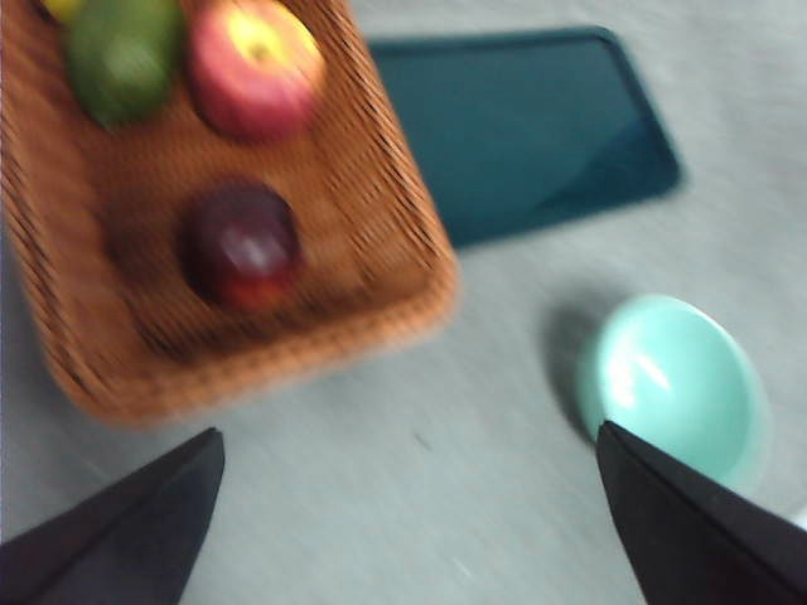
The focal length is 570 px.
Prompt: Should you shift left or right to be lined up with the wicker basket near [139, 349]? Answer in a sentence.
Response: The side of the gripper that the wicker basket near [139, 349] is on is the left.

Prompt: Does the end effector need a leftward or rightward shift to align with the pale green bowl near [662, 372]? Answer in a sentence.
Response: Relative to the gripper, the pale green bowl near [662, 372] is on the right.

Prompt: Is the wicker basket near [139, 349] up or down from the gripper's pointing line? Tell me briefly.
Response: Move the gripper down.

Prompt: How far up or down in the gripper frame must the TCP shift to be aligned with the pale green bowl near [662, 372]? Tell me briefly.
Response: It's 4.9 inches down.

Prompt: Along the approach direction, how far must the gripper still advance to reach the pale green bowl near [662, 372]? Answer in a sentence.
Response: The forward offset of the pale green bowl near [662, 372] from the gripper's fingertips along the gripper's pointing direction is 10.8 inches.

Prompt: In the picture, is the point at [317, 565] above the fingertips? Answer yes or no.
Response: No.

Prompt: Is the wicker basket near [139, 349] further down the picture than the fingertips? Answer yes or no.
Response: No.

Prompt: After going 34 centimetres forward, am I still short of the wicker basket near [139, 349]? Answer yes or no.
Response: no

